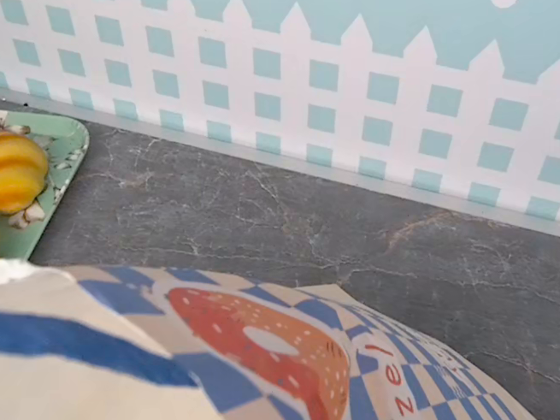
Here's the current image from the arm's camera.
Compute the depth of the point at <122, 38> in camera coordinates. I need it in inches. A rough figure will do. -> 24 inches
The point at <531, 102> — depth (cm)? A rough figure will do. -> 50 centimeters
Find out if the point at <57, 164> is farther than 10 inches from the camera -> Yes
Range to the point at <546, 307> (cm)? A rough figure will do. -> 49 centimeters
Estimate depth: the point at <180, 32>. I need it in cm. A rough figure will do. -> 59 centimeters
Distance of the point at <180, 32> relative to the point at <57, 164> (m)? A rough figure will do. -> 0.18 meters
